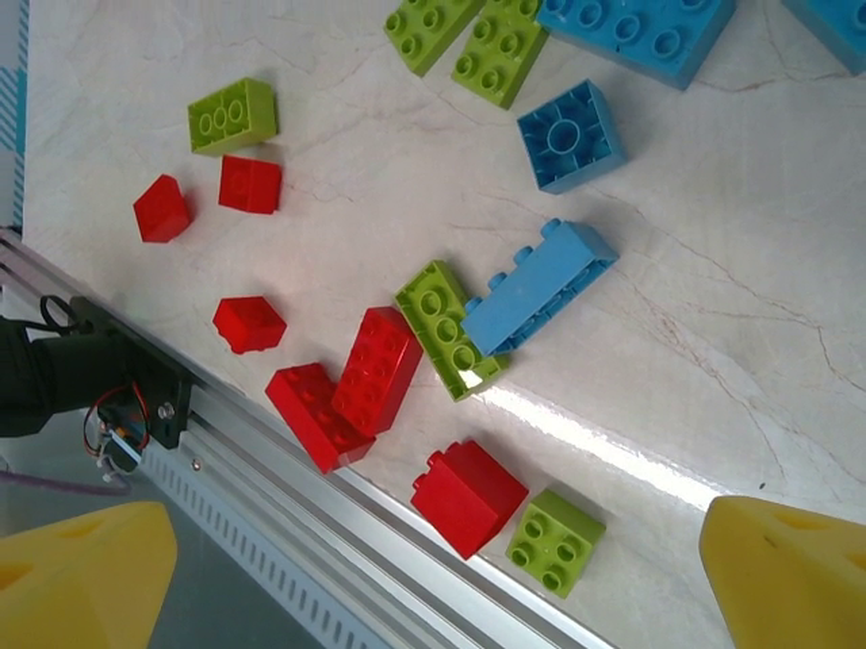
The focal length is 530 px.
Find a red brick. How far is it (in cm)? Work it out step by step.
Pixel: (467, 496)
Endpoints: (433, 525), (497, 462)
Span in the image = √((497 − 433)² + (525 − 462)²) = 90 px
Physical span ≈ 4.2 cm
Distance from the camera = focal length × physical span ÷ span in the image = 530 × 4.2 ÷ 90 = 24.7 cm
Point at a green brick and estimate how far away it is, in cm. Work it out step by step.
Pixel: (556, 541)
Endpoints: (532, 577), (575, 505)
Span in the image = √((575 − 532)² + (577 − 505)²) = 84 px
Physical span ≈ 3.7 cm
Distance from the camera = focal length × physical span ÷ span in the image = 530 × 3.7 ÷ 84 = 23.3 cm
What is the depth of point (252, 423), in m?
0.377
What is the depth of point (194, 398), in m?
0.416
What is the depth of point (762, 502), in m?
0.084
